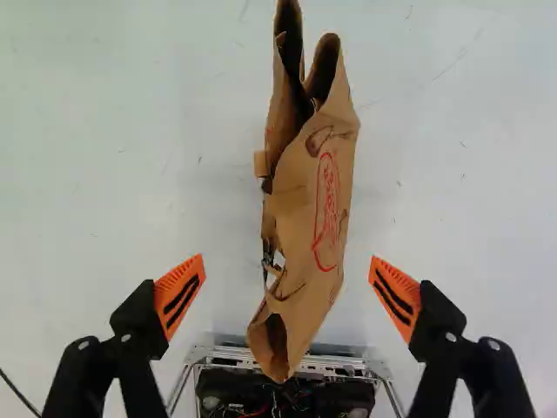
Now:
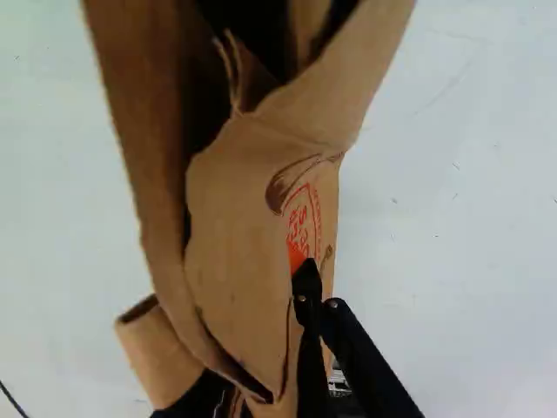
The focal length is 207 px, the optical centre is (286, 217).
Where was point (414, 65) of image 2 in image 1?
[422, 33]
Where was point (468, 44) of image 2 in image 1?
[479, 12]
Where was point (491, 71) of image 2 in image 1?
[503, 42]
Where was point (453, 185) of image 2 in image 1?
[461, 165]
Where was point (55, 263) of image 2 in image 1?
[48, 250]
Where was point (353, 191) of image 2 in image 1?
[355, 172]
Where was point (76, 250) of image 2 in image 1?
[68, 236]
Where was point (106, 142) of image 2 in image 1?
[94, 121]
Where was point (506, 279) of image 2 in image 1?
[512, 264]
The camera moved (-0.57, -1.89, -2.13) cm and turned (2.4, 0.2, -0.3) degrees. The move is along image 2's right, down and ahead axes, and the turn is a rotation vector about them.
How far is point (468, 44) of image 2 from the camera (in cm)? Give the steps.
In image 1: (479, 12)
Lens distortion: too large to triangulate
Depth by eye ≈ 41.3 cm
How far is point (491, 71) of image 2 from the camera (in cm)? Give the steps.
In image 1: (503, 42)
Lens distortion: too large to triangulate
Depth by eye ≈ 42.6 cm
